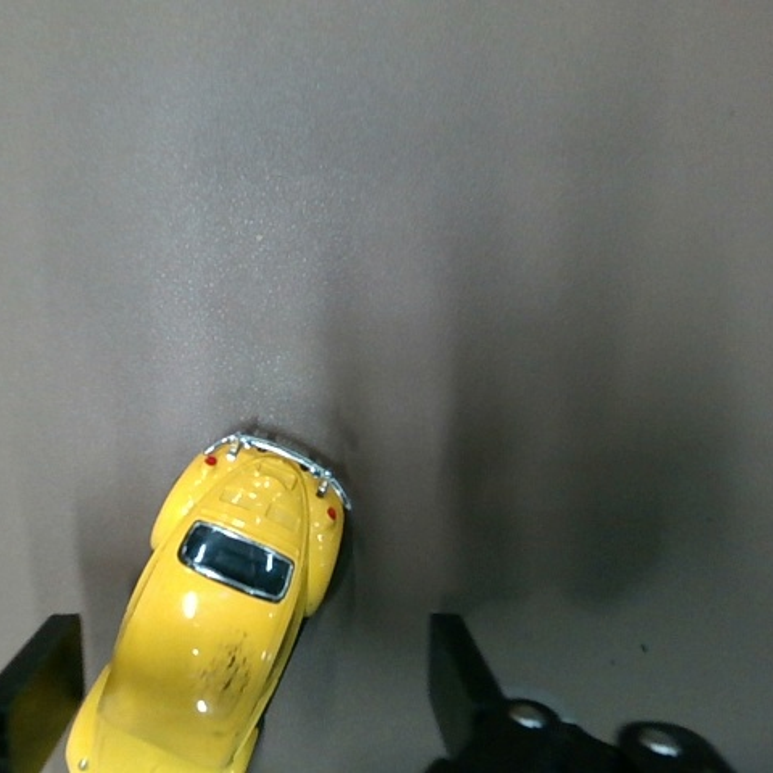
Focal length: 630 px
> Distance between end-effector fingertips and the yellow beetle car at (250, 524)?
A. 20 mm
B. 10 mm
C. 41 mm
C
